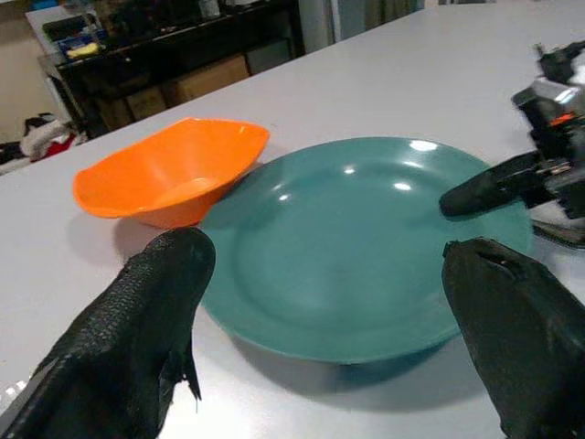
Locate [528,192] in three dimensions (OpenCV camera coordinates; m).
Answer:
(0.148, -0.019, 0.229)

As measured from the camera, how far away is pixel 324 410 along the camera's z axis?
18.9 cm

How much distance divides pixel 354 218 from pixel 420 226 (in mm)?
51

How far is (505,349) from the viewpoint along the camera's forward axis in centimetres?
7.3

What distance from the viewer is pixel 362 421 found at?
182 mm

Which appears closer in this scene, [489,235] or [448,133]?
[489,235]

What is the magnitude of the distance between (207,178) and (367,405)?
29.0cm

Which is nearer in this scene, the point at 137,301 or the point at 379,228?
the point at 137,301

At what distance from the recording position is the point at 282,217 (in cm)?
31.0

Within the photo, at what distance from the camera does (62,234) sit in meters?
0.39

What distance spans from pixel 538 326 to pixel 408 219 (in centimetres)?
21.6

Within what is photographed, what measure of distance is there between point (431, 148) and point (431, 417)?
0.649 ft

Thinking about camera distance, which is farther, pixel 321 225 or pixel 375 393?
pixel 321 225

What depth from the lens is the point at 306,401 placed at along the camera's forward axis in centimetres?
19.4

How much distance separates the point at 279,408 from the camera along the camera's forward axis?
0.19 metres

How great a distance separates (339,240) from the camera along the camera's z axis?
10.93 inches

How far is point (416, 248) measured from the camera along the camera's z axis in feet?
0.83

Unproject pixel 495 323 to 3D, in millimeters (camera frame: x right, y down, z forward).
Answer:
(42, 21, 76)

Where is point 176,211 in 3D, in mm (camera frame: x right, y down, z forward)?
(-94, -9, 300)

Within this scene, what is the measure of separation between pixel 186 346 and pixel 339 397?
0.14 metres

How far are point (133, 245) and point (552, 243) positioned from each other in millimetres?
335

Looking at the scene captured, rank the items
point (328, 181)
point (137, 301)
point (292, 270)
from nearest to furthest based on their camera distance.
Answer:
1. point (137, 301)
2. point (292, 270)
3. point (328, 181)

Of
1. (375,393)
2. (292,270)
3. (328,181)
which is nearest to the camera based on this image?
(375,393)
